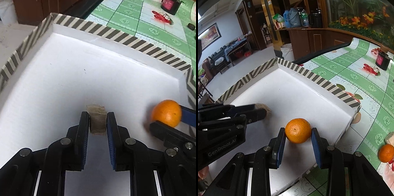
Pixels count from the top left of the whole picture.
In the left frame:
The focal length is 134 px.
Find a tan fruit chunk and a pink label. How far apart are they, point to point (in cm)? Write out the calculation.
Tan fruit chunk: pixel (97, 121), depth ≈ 11.7 cm
Pink label: pixel (170, 3), depth ≈ 31.0 cm
Offset across the image ≈ 36.2 cm
Depth offset = 31.0 - 11.7 = 19.3 cm
Straight-line distance = sqrt(offset across the image^2 + depth offset^2) = sqrt(36.2^2 + 19.3^2) = 41.0 cm
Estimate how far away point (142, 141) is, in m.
0.13
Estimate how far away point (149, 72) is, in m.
0.19
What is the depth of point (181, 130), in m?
0.14
